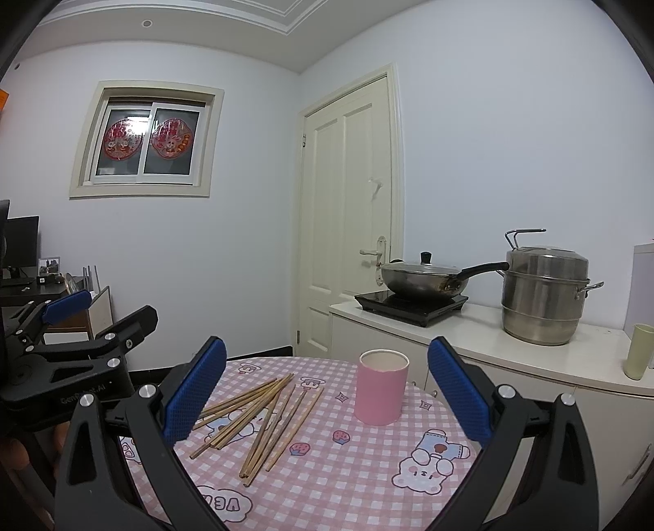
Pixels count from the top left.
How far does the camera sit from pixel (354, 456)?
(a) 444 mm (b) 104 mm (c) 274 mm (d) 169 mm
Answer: (c) 274 mm
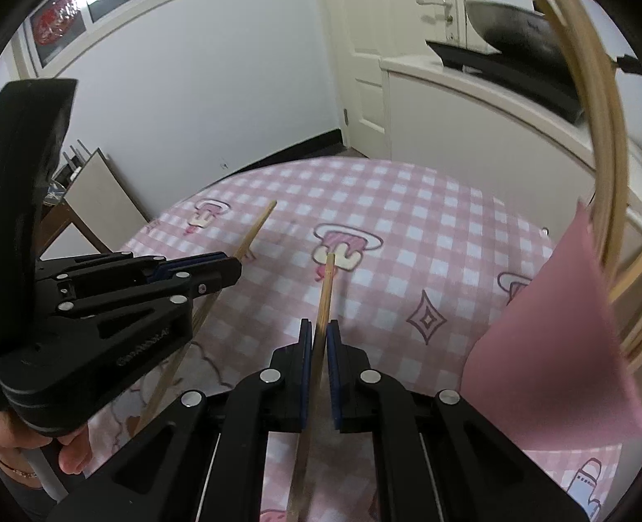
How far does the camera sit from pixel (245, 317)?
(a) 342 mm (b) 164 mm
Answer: (b) 164 mm
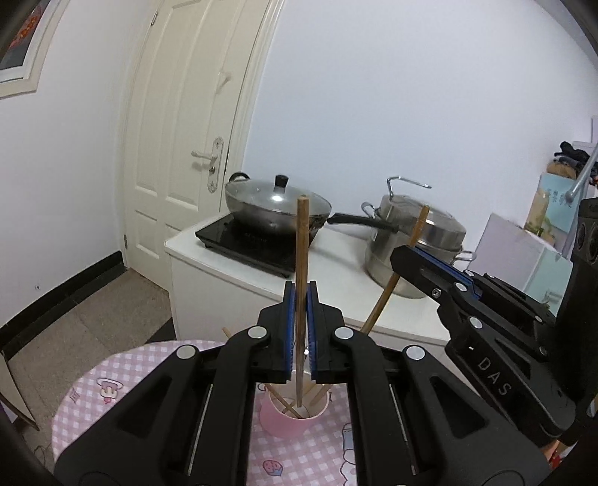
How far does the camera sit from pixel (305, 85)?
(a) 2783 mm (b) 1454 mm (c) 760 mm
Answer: (c) 760 mm
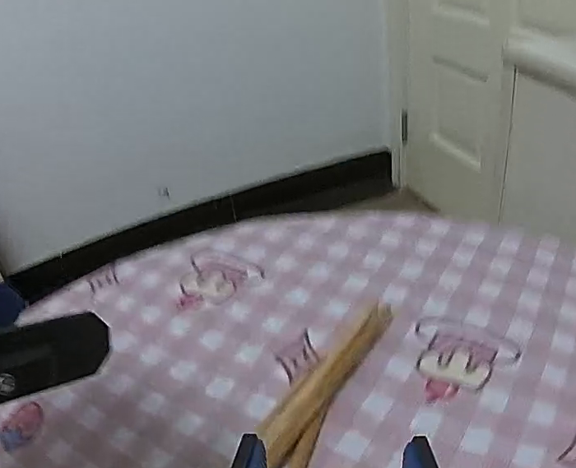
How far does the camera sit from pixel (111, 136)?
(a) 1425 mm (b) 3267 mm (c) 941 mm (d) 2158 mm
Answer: (a) 1425 mm
